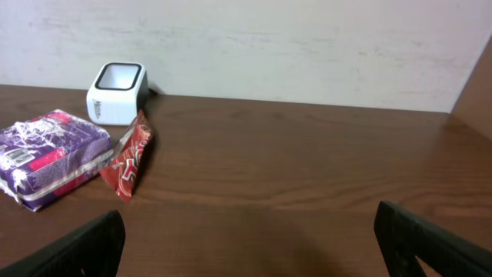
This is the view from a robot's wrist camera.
**Would you say my fingertips are to the left of the snack packet at pixel x=118, y=173?**
no

**To line up with the purple packet at pixel x=55, y=147, should the gripper sidestep left or right?**
left

